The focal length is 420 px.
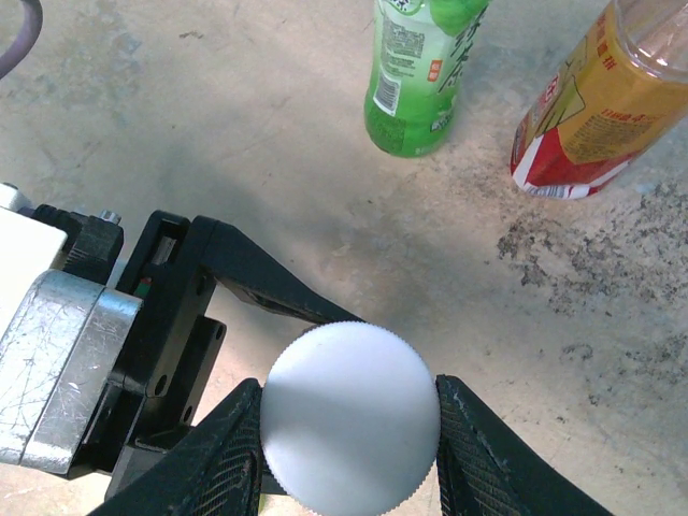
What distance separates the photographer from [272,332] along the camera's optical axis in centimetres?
29.9

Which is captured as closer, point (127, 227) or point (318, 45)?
point (127, 227)

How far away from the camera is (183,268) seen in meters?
0.150

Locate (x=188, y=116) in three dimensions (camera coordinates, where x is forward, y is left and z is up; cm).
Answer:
(35.3, 13.1, 11.7)

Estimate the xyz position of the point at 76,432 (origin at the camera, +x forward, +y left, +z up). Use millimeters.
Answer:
(100, 64, -42)

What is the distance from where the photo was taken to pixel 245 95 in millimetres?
357

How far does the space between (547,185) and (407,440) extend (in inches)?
10.54

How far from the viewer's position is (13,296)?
0.106m

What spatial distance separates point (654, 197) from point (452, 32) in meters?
0.223

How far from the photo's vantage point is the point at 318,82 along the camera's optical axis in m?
0.359

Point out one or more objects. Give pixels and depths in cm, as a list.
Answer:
- white cap (349,413): 8.6 cm

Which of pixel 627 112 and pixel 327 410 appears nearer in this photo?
pixel 327 410

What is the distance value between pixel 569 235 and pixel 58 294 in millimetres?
319

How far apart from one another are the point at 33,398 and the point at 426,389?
9.2cm

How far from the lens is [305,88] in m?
0.358

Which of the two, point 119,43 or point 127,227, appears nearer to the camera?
point 127,227

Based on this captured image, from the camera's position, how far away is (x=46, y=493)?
10.74 inches

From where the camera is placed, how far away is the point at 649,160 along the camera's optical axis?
0.329m
